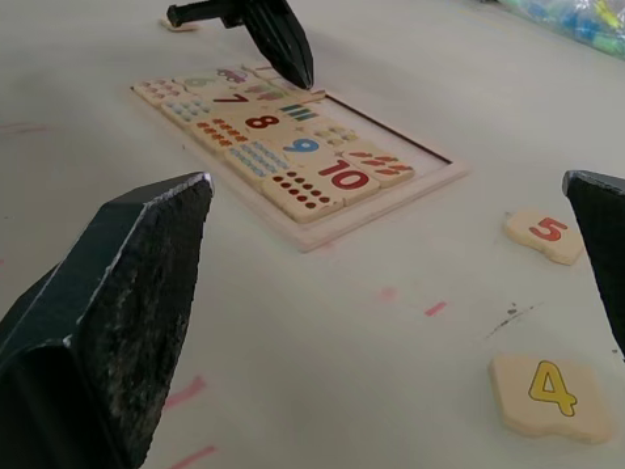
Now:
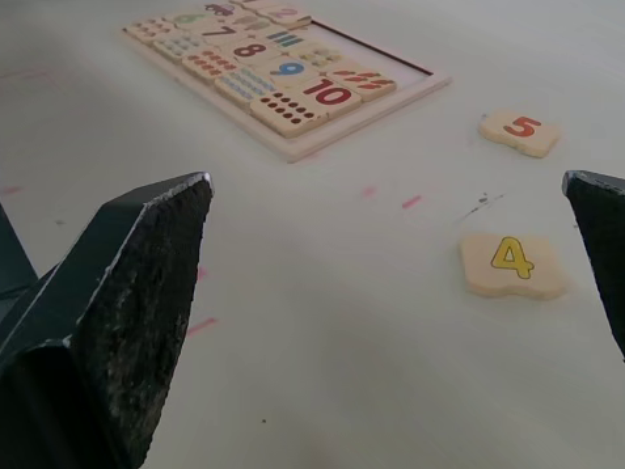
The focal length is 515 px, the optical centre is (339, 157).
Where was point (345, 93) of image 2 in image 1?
[362, 177]
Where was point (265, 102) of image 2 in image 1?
[277, 181]
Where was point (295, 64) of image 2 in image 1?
[309, 141]
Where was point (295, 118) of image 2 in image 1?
[309, 202]
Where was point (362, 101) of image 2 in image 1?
[380, 187]
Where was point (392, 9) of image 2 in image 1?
[407, 90]
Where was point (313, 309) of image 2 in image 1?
[330, 440]
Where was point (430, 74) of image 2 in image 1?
[449, 162]
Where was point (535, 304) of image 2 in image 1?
[580, 448]
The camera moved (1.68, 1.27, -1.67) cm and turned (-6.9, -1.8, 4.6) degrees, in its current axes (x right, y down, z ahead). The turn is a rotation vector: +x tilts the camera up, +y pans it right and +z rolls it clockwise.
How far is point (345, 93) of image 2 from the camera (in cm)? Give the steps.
Match in image 1: (362, 177)
Lens distortion: small
Without the rotation = (362, 177) rotated by (6.9, 1.8, -4.6) degrees = (377, 112)
Disparity in x = 377 − 345 = 32 px
Pixels from centre = 377 − 339 = 38 px
Depth = (focal length × move right − pixels from centre × move ahead) ÷ disparity = (515 × 1.68 − 38 × (-1.67)) ÷ 32 = (865.2 − (-63.46)) ÷ 32 = 928.66 ÷ 32 = 29.0 cm
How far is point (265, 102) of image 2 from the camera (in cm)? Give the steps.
Match in image 1: (277, 181)
Lens distortion: small
Without the rotation = (277, 181) rotated by (6.9, 1.8, -4.6) degrees = (293, 123)
Disparity in x = 293 − 265 = 28 px
Pixels from centre = 293 − 339 = -46 px
Depth = (focal length × move right − pixels from centre × move ahead) ÷ disparity = (515 × 1.68 − (-46) × (-1.67)) ÷ 28 = (865.2 − 76.82) ÷ 28 = 788.38 ÷ 28 = 28.2 cm
